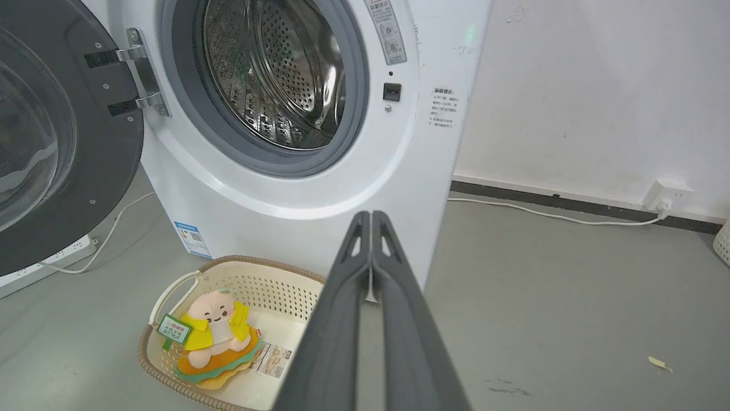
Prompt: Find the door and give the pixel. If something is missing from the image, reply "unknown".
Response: (63, 142)

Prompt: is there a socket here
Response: yep

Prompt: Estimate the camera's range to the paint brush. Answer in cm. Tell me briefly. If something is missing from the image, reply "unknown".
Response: unknown

